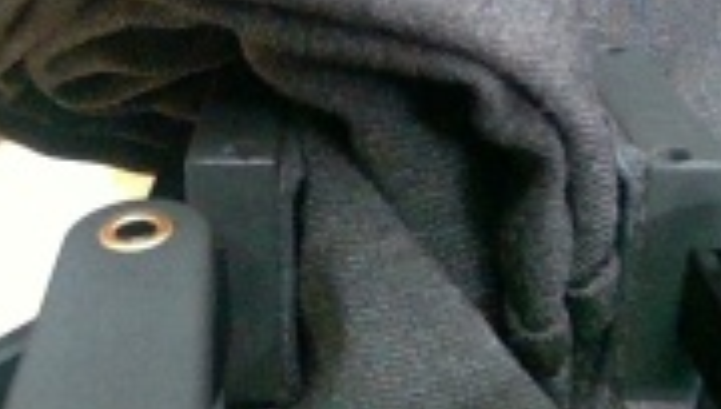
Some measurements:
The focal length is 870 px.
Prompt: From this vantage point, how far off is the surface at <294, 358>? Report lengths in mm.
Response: Maybe 88 millimeters.

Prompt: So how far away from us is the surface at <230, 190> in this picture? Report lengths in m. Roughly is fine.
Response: Roughly 0.08 meters from the viewpoint.

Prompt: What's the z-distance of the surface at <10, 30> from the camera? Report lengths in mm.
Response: 87 millimeters, roughly.

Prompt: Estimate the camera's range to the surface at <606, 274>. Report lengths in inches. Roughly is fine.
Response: 3 inches or so.

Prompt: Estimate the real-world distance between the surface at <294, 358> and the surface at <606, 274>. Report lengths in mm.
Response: Roughly 31 millimeters in a straight line.

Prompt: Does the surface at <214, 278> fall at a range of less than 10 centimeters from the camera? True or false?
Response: true

